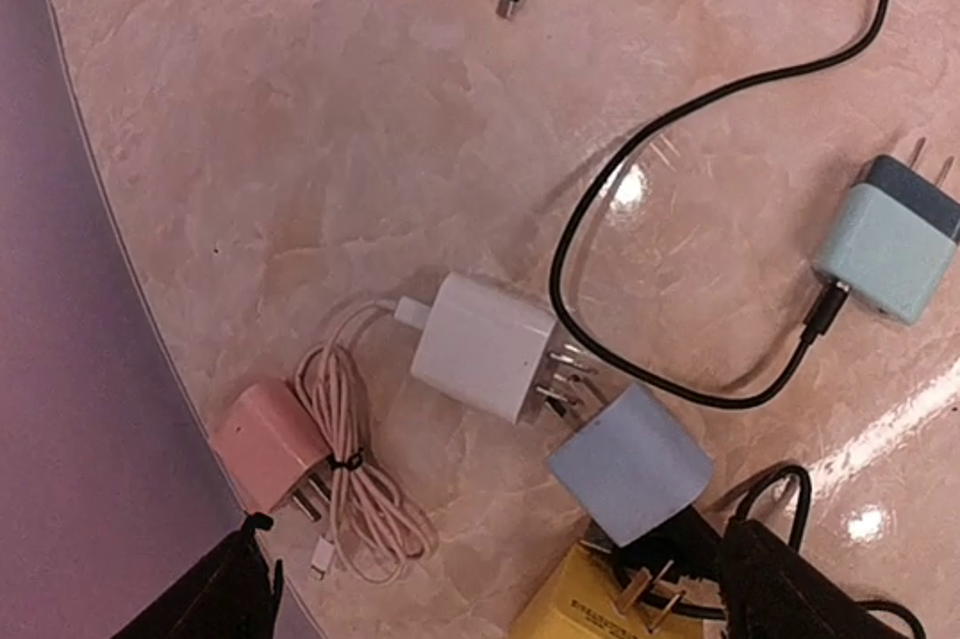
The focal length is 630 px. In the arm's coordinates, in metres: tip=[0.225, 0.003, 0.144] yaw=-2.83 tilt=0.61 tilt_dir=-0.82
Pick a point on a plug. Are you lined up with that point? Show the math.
Plug: at (889, 248)
Where the gripper would land, going straight down: (587, 436)
Offset right in the picture: about 0.102 m
Offset up in the picture: about 0.056 m
Picture right, in the arm's axes = (cos(yaw), sin(yaw)) = (cos(-2.83), sin(-2.83)) = (-0.952, -0.307)
Picture up, in the arm's axes = (-sin(yaw), cos(yaw)) = (0.307, -0.952)
Move = offset right * picture right + offset up * picture up = 0.102 * (-0.952, -0.307) + 0.056 * (0.307, -0.952) = (-0.080, -0.085) m
Goal = tip + move = (0.225, 0.003) + (-0.080, -0.085) = (0.145, -0.082) m
Distance to move = sqrt((-0.080)^2 + (-0.085)^2) = 0.117 m
Lined up (within 0.02 m)? 0.117 >= 0.02, so no
